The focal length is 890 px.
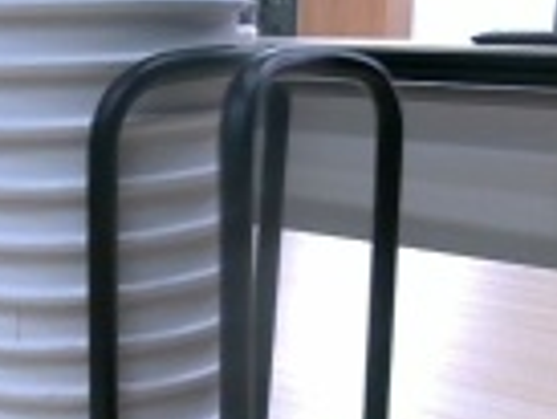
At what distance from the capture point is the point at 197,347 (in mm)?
206

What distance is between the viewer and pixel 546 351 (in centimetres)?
39.3

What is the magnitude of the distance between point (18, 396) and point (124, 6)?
0.087 meters

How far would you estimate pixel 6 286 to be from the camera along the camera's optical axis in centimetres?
18.9

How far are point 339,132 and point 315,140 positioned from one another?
2.04 inches

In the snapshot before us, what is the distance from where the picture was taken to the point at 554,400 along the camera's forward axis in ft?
1.119

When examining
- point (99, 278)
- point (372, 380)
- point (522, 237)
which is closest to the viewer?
point (99, 278)

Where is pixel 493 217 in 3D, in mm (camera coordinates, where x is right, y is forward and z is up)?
(363, 1568, -19)

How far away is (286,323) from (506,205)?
3.946 ft

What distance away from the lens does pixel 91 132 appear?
0.176 metres

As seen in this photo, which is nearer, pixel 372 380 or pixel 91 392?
pixel 91 392

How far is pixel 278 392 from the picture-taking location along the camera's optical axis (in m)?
0.337

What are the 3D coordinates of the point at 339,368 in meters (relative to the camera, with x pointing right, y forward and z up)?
(0.025, 0.364, -0.066)

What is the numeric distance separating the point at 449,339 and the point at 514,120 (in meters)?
1.184

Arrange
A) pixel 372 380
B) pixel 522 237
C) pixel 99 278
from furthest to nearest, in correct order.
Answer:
pixel 522 237
pixel 372 380
pixel 99 278

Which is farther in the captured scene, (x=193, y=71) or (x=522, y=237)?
(x=522, y=237)

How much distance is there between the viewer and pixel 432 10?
14.741 feet

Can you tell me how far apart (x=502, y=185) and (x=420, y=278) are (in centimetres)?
110.1

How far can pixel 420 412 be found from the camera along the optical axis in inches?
12.76

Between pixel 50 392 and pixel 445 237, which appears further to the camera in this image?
pixel 445 237

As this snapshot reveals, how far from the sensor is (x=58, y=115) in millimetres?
182

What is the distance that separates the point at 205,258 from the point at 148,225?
18 mm

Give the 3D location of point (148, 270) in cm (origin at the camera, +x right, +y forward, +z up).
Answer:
(-2.9, 19.4, -1.4)
